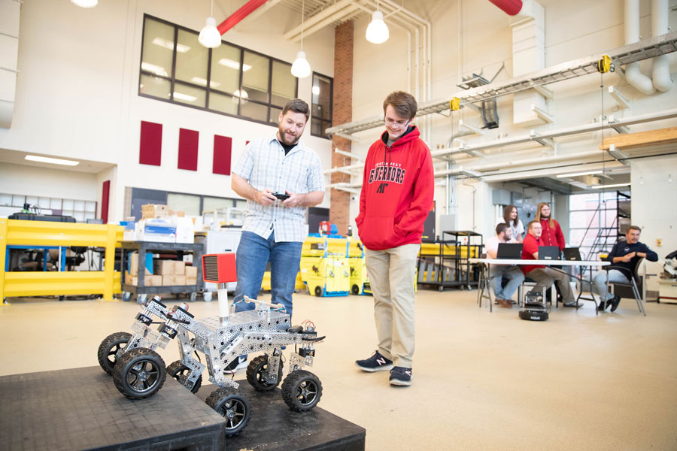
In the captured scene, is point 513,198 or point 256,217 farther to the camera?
point 513,198

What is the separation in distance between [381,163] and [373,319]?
7.69ft

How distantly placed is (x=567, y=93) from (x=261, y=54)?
8.19m

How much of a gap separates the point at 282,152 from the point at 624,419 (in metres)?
1.87

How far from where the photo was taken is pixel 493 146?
30.7ft

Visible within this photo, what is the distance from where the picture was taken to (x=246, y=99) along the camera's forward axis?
474 inches

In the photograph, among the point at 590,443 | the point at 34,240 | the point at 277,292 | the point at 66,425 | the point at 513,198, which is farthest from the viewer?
the point at 513,198

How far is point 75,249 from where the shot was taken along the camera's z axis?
6305 millimetres

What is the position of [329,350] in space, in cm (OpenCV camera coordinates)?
(-6, 81, 273)

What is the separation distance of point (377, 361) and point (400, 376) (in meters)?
0.29

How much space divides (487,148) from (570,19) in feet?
9.88

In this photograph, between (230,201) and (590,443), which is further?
(230,201)

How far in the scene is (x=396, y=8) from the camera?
10.6m

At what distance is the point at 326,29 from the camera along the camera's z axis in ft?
45.2

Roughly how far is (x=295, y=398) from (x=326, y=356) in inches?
53.2

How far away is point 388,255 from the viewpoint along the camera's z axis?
2258mm

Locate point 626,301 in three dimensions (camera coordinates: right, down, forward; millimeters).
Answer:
(4601, 1221, 6730)

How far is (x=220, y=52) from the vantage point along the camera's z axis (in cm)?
1153

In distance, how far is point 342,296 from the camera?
6551 mm

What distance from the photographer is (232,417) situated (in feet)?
3.60

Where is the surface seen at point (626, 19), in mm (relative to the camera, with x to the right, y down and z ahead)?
(5122, -3666, 7473)

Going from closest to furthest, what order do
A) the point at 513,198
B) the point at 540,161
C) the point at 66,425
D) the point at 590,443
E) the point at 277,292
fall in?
the point at 66,425
the point at 590,443
the point at 277,292
the point at 540,161
the point at 513,198

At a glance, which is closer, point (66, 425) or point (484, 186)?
point (66, 425)
